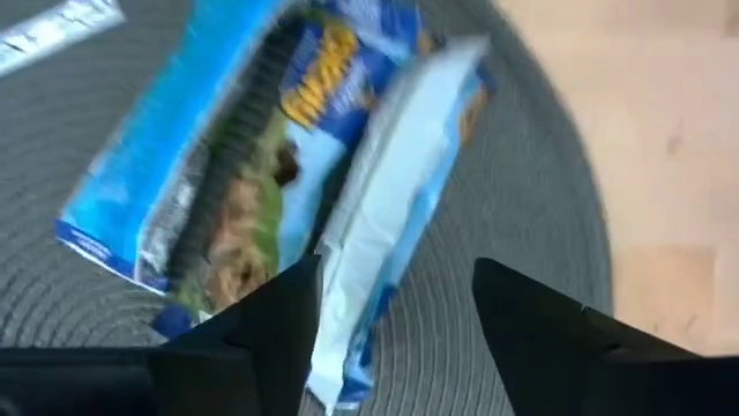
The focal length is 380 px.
**How far into the scene is the point at 575,35, counting from the camera?**
Its depth is about 13.8 cm.

**How far into the scene is the point at 426,134, counting from the camera?**
Its depth is about 11.2 cm.

**How far into the scene is the point at 334,279, counting from the camera?**
Its depth is about 11.6 cm.

**How far into the scene is the point at 687,31, counting from the camera?**
Its depth is about 13.9 cm.

